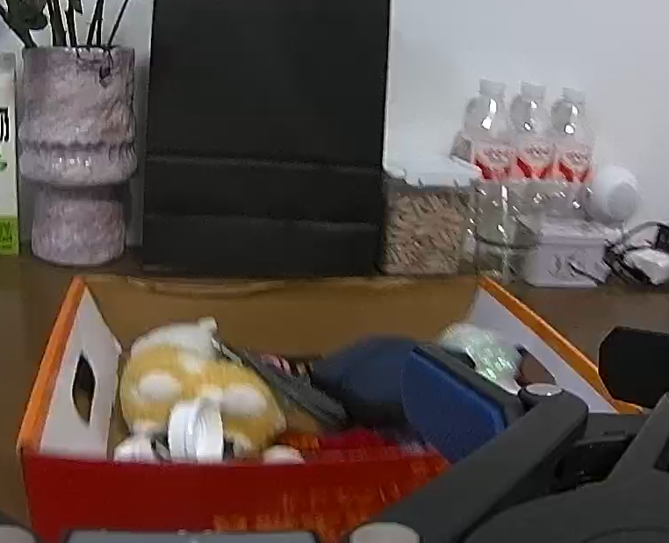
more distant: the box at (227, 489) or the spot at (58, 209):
The spot at (58, 209)
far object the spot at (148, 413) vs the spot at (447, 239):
The spot at (447, 239)
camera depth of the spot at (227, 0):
63.0 centimetres
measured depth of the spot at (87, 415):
36.3 centimetres
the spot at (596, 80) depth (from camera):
83.0 centimetres
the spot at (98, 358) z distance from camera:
43.2 centimetres
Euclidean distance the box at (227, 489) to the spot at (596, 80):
76.8 centimetres
